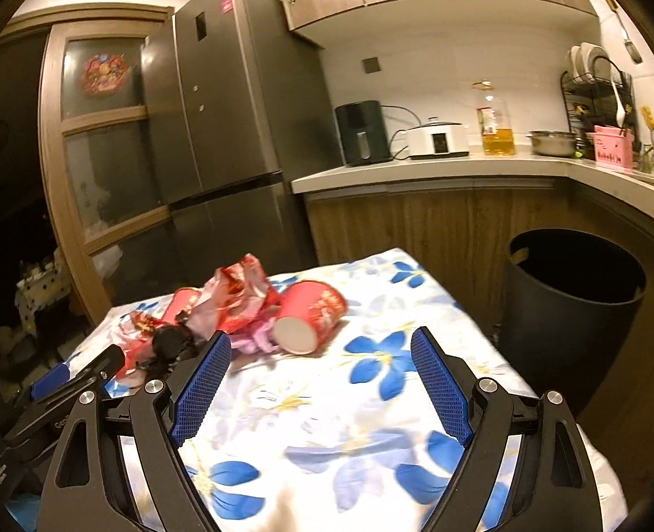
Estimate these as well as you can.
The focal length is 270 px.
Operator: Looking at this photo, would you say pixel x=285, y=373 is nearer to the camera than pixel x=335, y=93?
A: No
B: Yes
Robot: B: Yes
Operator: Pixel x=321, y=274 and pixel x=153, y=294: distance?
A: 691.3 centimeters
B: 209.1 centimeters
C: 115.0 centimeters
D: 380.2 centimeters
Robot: C: 115.0 centimeters
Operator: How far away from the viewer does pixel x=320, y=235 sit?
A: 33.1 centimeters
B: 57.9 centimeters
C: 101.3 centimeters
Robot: C: 101.3 centimeters
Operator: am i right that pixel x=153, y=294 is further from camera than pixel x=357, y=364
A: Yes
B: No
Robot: A: Yes
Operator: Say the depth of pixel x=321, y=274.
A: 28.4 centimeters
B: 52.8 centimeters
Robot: B: 52.8 centimeters
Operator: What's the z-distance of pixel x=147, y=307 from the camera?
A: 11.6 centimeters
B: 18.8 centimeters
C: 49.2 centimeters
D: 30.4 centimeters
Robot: C: 49.2 centimeters
